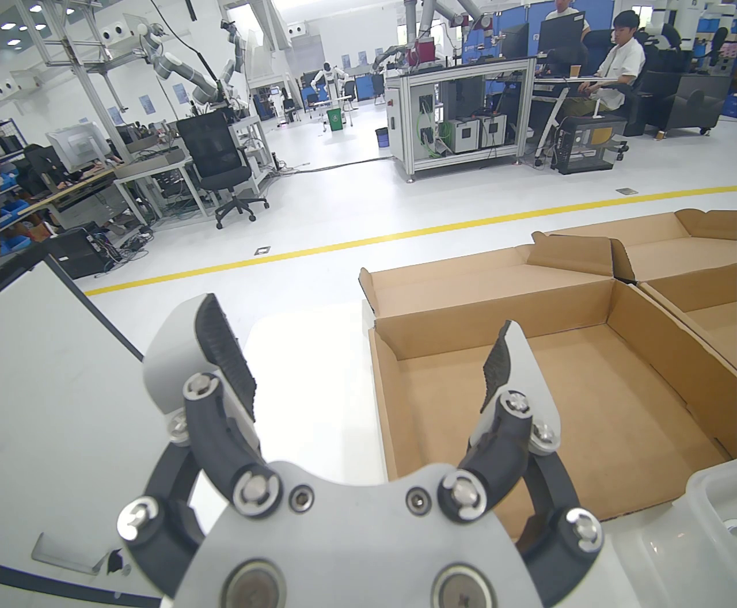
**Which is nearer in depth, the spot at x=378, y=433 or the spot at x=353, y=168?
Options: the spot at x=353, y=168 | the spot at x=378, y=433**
the spot at x=378, y=433

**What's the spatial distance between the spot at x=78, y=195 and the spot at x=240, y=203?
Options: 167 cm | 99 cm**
167 cm

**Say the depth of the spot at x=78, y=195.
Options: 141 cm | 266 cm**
266 cm

